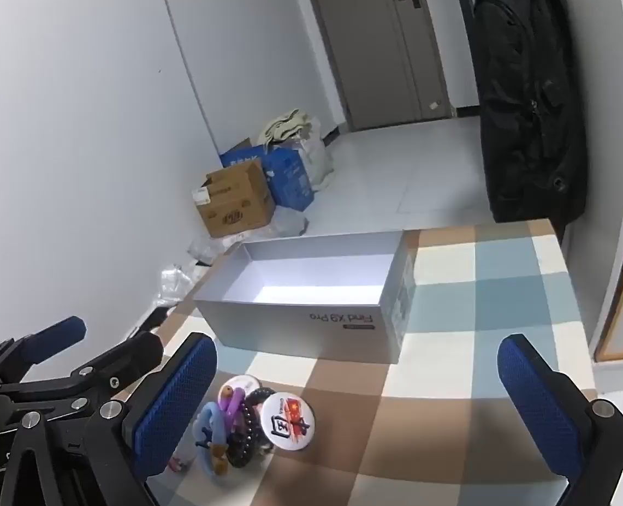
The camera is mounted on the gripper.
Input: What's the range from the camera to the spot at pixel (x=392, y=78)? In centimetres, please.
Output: 225.0cm
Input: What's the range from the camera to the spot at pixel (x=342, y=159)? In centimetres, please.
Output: 210.5cm
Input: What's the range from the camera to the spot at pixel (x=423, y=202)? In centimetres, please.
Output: 131.9cm
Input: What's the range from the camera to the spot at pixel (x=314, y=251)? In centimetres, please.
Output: 33.7cm
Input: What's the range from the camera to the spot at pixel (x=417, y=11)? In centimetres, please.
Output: 184.8cm
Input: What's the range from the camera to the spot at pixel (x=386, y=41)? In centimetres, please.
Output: 208.5cm
